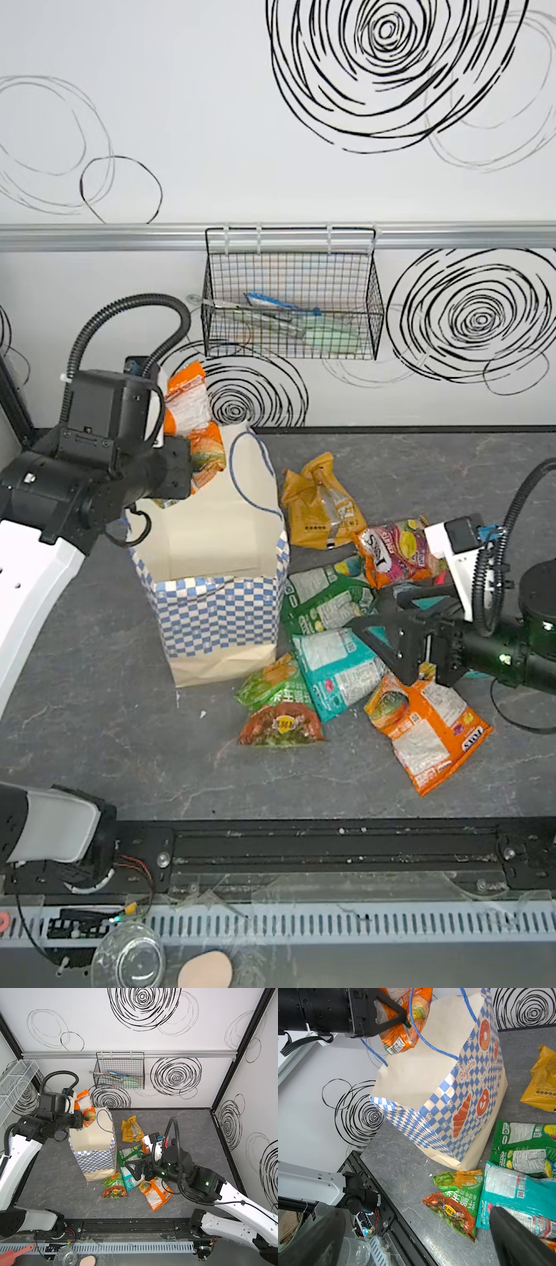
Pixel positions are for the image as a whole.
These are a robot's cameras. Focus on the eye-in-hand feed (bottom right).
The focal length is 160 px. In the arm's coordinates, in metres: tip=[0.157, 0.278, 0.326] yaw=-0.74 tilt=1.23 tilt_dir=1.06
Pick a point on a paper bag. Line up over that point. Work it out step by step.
Paper bag: pixel (442, 1093)
Spot straight below the gripper: (503, 1247)
Offset right in the image ≈ 0.011 m, after correcting for the viewing angle (in raw pixels, the point is left of the landing spot)
Offset up in the image ≈ 0.157 m
Image right, in the arm's axes = (cos(yaw), sin(yaw)) = (cos(-0.74), sin(-0.74)) = (0.738, -0.674)
Image up, in the arm's axes = (-sin(yaw), cos(yaw)) = (0.674, 0.738)
Move = offset right × image right + offset up × image up = 0.011 × (0.738, -0.674) + 0.157 × (0.674, 0.738) = (0.114, 0.108) m
Target = tip + move = (0.157, 0.278) + (0.114, 0.108) = (0.271, 0.386) m
Distance to move = √(0.114² + 0.108²) = 0.157 m
Already lined up (within 0.02 m)? 0.157 ≥ 0.02, so no
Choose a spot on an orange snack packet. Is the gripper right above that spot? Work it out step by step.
Orange snack packet: pixel (403, 1037)
Spot straight below the gripper: (503, 1247)
Offset right in the image ≈ -0.024 m
Offset up in the image ≈ 0.274 m
Image right, in the arm's axes = (cos(yaw), sin(yaw)) = (cos(-0.74), sin(-0.74)) = (0.738, -0.674)
Image up, in the arm's axes = (-sin(yaw), cos(yaw)) = (0.674, 0.738)
Move = offset right × image right + offset up × image up = -0.024 × (0.738, -0.674) + 0.274 × (0.674, 0.738) = (0.167, 0.218) m
Target = tip + move = (0.157, 0.278) + (0.167, 0.218) = (0.324, 0.496) m
Distance to move = √(0.167² + 0.218²) = 0.275 m
Lined up (within 0.02 m)? 0.275 ≥ 0.02, so no
